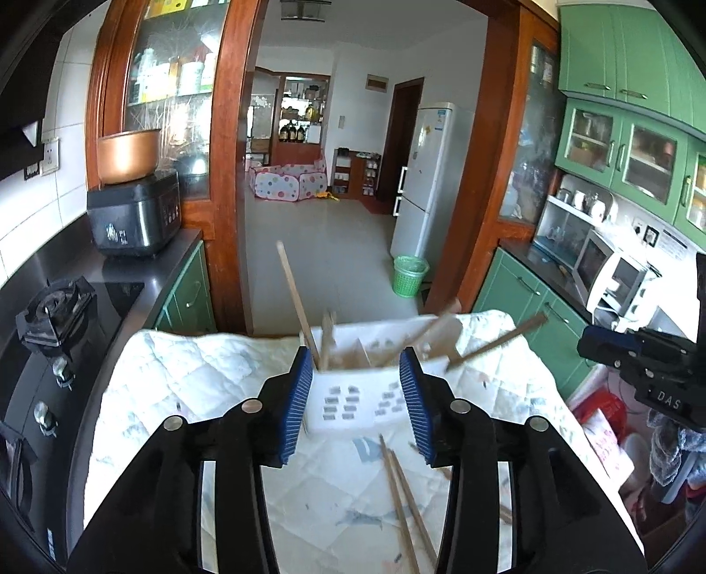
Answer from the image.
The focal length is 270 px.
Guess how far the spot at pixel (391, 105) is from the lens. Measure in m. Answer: 3.60 m.
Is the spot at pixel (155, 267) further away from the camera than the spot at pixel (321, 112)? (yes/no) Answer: No.
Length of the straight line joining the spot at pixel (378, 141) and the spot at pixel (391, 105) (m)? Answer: 0.67 m.
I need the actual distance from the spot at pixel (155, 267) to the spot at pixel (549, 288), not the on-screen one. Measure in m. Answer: 1.41 m.
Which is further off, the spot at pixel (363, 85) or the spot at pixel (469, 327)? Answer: The spot at pixel (363, 85).
